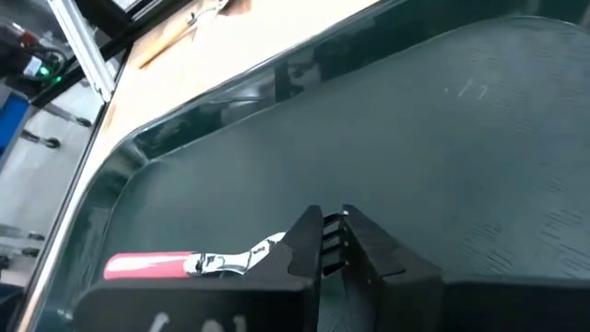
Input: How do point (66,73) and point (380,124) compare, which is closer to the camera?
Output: Point (380,124)
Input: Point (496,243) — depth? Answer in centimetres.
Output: 10.7 cm
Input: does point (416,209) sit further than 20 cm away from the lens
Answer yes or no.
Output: No
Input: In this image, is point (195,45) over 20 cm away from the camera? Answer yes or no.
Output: Yes
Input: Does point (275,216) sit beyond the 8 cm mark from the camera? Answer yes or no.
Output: Yes
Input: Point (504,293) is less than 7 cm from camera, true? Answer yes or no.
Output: Yes
